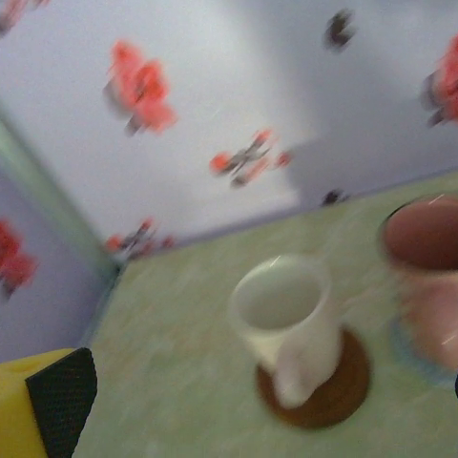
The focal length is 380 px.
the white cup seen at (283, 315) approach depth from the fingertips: 18.4 cm
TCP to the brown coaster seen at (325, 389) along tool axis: 15.0 cm
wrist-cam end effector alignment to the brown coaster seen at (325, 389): right 4.5 cm / down 21.1 cm
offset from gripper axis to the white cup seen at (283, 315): right 0.7 cm / down 15.7 cm
